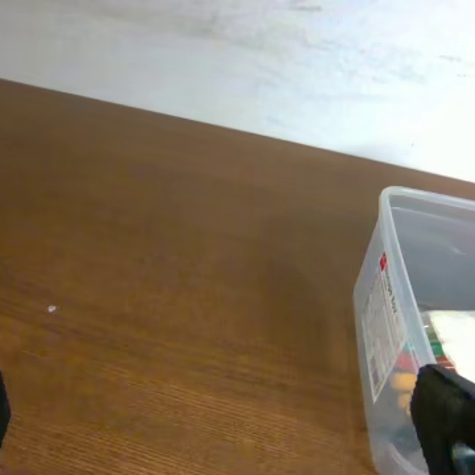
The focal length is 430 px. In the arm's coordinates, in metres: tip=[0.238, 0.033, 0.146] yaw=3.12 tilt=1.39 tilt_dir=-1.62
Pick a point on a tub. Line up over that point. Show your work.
Tub: at (387, 327)
Spot straight below the gripper: below the image
Error right in the image ≈ 0.106 m
Error up in the image ≈ 0.100 m
Image right, in the arm's axes = (cos(yaw), sin(yaw)) = (cos(3.12), sin(3.12)) = (-1.000, 0.022)
Image up, in the arm's axes = (-sin(yaw), cos(yaw)) = (-0.022, -1.000)
Move = error right × image right + error up × image up = 0.106 × (-1.000, 0.022) + 0.100 × (-0.022, -1.000) = (-0.108, -0.098) m
New position = tip + move = (0.238, 0.033) + (-0.108, -0.098) = (0.130, -0.065) m
Length of the move = √((-0.108)² + (-0.098)²) = 0.146 m
Lined up before the move (within 0.02 m)? 0.146 ≥ 0.02, so no
